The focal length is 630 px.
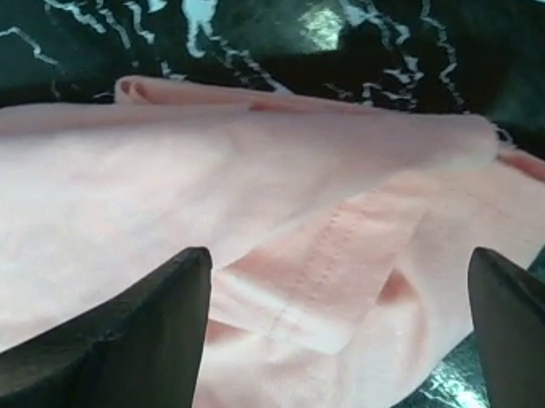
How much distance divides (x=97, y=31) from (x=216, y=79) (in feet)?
0.136

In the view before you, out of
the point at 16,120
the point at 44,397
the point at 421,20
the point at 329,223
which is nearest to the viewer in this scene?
the point at 44,397

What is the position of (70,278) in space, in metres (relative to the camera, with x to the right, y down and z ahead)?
(-0.075, 0.028, 0.248)

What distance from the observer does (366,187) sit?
0.173 metres

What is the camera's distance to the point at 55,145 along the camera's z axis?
8.21 inches

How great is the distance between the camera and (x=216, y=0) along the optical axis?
0.185 meters

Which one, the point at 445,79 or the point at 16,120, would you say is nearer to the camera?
the point at 445,79

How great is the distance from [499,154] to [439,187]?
21 mm

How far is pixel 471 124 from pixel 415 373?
108mm

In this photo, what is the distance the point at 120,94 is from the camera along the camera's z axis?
0.212m

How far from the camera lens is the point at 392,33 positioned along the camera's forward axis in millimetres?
171

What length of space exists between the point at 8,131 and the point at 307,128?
10.9cm

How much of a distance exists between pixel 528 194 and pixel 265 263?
0.290 feet

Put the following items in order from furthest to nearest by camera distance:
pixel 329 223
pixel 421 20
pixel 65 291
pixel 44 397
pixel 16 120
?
1. pixel 65 291
2. pixel 16 120
3. pixel 329 223
4. pixel 421 20
5. pixel 44 397

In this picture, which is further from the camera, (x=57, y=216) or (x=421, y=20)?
(x=57, y=216)

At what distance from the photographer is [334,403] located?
253 mm

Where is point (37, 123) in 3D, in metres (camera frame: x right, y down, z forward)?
(-0.077, -0.027, 0.217)

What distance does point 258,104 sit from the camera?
194 mm

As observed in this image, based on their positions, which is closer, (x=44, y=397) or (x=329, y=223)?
(x=44, y=397)

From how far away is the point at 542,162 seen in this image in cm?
17.1

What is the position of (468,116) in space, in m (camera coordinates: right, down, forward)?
(0.052, -0.023, 0.162)

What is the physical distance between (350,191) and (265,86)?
4.6 cm

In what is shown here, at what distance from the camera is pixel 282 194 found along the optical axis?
0.182 meters
